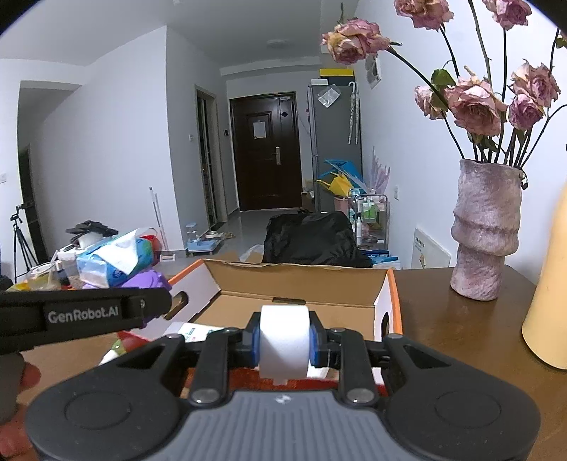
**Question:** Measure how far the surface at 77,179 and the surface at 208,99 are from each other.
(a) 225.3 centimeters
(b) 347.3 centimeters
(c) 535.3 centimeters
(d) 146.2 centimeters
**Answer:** (a)

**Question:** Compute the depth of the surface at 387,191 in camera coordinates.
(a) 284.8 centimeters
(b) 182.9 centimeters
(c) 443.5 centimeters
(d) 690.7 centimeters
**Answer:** (b)

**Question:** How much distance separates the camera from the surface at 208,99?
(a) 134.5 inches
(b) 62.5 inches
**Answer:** (a)

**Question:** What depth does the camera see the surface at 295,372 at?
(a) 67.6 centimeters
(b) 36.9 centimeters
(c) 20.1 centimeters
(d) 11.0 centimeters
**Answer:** (d)

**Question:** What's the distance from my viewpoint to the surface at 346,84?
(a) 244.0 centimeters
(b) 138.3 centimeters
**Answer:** (a)

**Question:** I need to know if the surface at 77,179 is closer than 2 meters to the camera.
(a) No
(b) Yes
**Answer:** (a)

